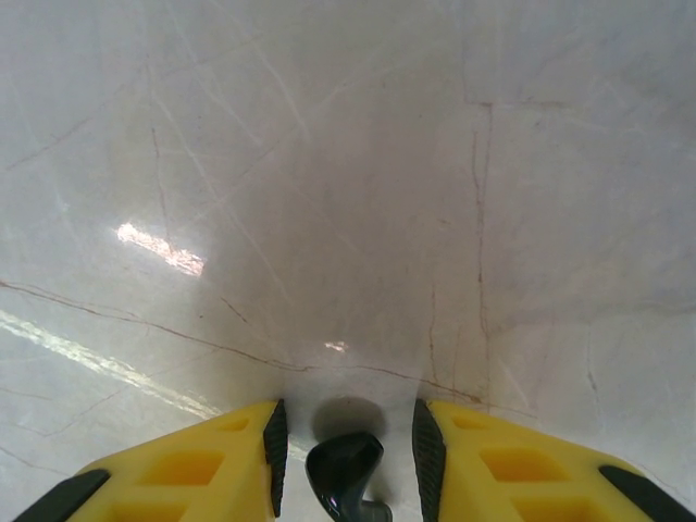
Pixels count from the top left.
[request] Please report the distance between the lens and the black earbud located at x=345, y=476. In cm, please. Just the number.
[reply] 8.6
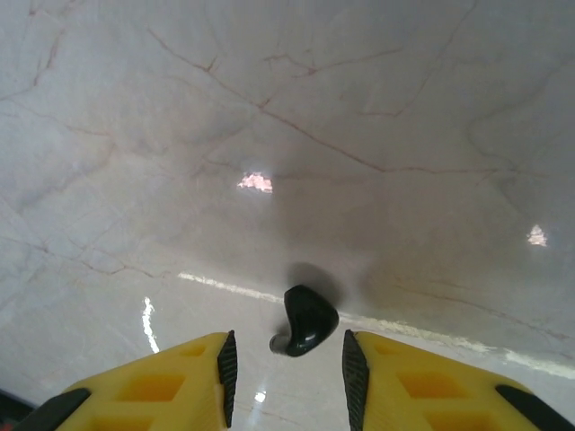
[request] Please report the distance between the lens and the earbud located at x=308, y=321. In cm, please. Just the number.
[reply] 9.4
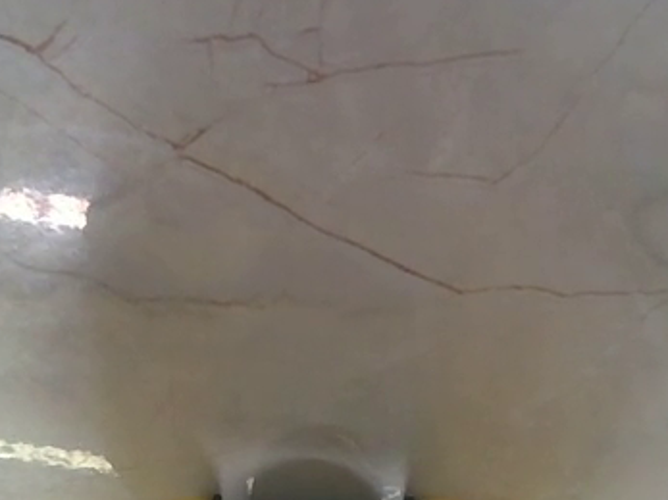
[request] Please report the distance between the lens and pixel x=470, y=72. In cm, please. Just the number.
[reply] 6.5
